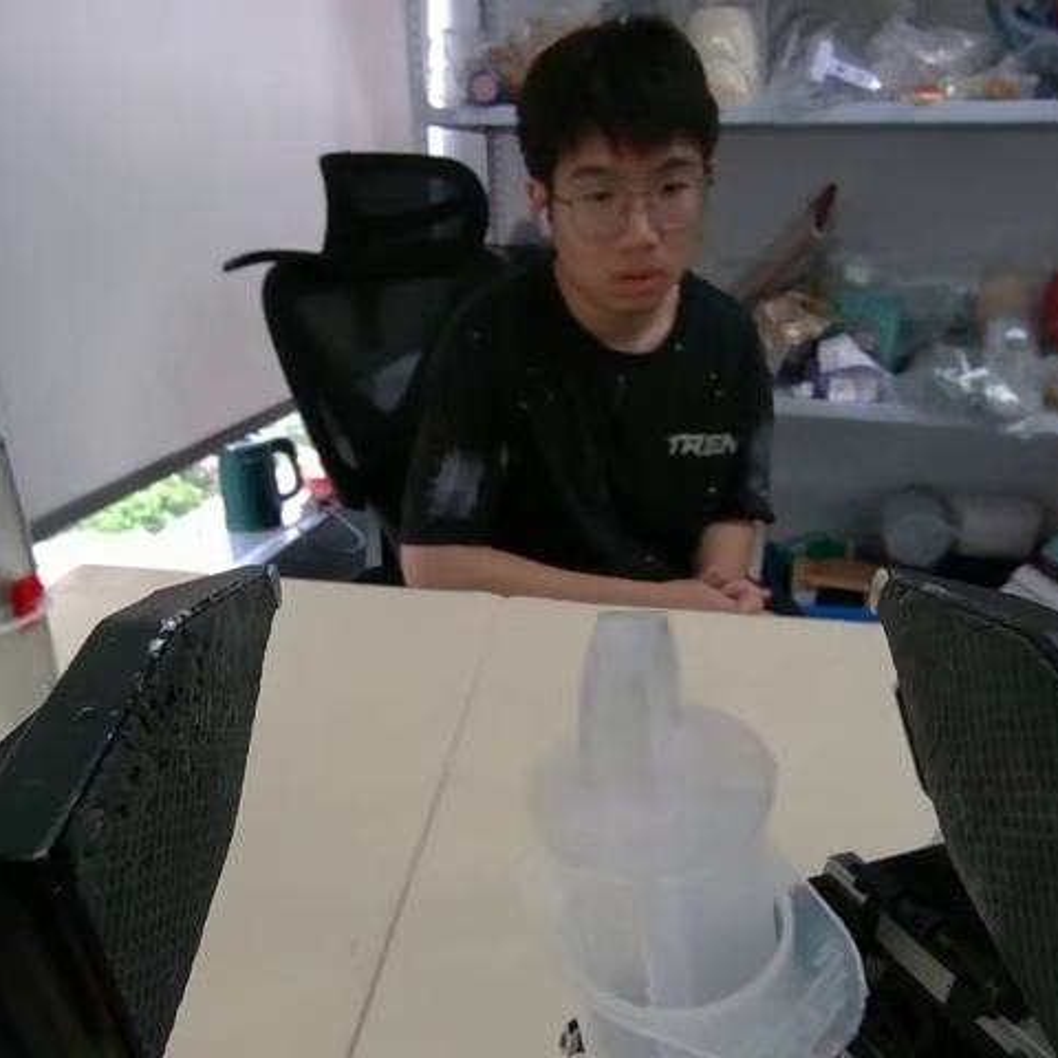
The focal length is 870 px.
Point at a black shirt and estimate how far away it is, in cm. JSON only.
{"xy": [571, 452], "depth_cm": 92.6}
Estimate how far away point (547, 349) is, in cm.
90.5
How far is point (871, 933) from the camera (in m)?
0.188
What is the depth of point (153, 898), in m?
0.068
